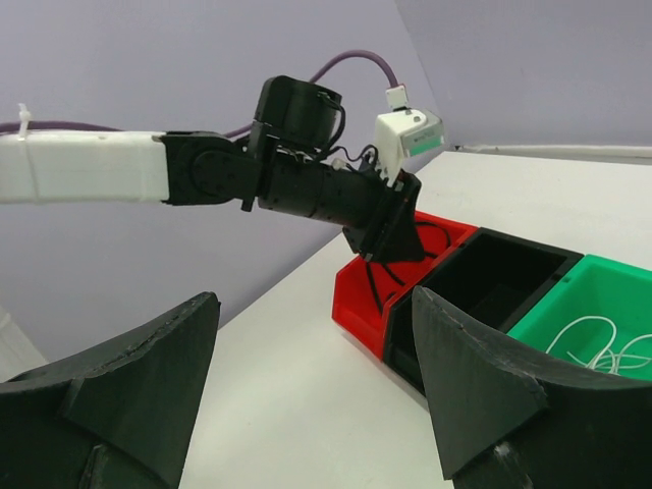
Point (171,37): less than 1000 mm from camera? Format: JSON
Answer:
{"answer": true}
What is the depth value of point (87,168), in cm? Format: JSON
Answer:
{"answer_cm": 30.2}
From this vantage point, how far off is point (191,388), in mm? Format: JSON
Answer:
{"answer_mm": 118}
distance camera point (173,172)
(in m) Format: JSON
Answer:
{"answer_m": 0.317}
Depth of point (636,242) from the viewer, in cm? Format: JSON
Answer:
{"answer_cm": 42.2}
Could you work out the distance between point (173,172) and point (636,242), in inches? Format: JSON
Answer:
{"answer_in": 18.3}
